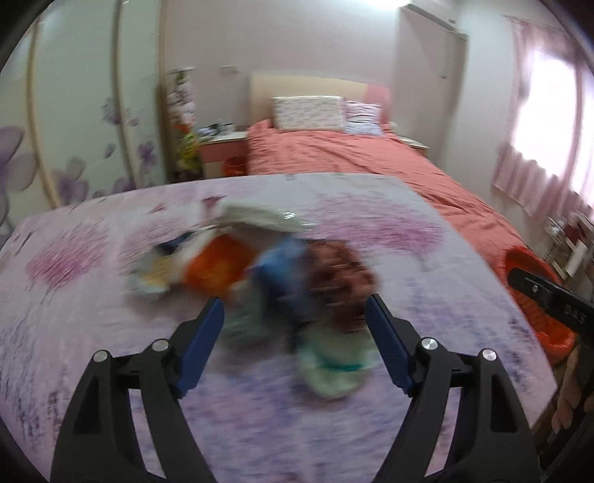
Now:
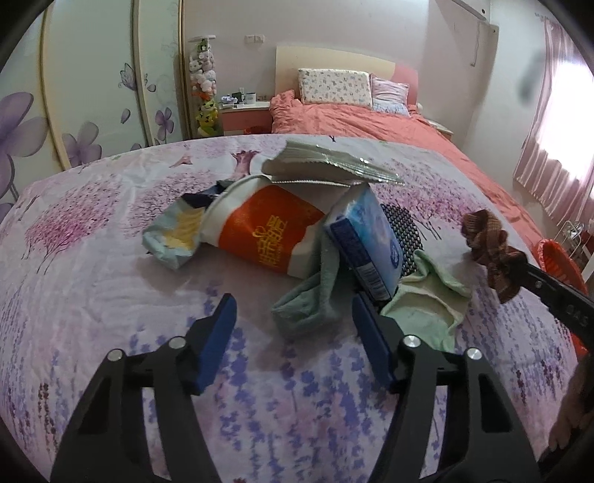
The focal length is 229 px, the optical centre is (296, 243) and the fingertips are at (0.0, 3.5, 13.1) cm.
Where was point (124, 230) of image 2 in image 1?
[114, 270]
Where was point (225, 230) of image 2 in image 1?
[187, 273]
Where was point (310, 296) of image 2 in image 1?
[248, 319]
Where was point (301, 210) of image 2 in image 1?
[248, 253]
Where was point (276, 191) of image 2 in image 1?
[227, 239]
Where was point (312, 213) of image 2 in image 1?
[256, 255]
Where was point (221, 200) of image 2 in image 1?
[185, 249]
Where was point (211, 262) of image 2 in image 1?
[181, 296]
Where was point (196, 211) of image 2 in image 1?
[166, 257]
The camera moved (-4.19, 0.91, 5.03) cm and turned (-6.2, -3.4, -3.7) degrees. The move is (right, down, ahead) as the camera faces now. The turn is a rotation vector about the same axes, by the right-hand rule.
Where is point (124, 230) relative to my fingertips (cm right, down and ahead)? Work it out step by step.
Same point in image 1: (114, 270)
Lens distortion: too large to triangulate
Estimated depth ≈ 19.7 cm
Right of the camera ≈ -18.7 cm
Down from the camera ≈ -1.4 cm
From the fingertips = (right, down, depth) - fingertips = (-18.7, -1.4, 19.7) - (0.0, 3.5, 13.1) = (-18.7, -4.9, 6.6) cm
Would closing now pinch that exact spot? no
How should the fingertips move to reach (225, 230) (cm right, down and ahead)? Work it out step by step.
Same point in image 1: (187, 273)
Lens distortion: too large to triangulate
Estimated depth ≈ 15.4 cm
Right of the camera = (x - centre x) * depth / focal length = (225 - 296) * 15.4 / 229 = -4.8 cm
Down from the camera = (y - centre y) * depth / focal length = (230 - 243) * 15.4 / 229 = -0.9 cm
From the fingertips = (right, down, depth) - fingertips = (-4.8, -0.9, 15.4) - (0.0, 3.5, 13.1) = (-4.8, -4.4, 2.3) cm
Would closing now pinch that exact spot? no
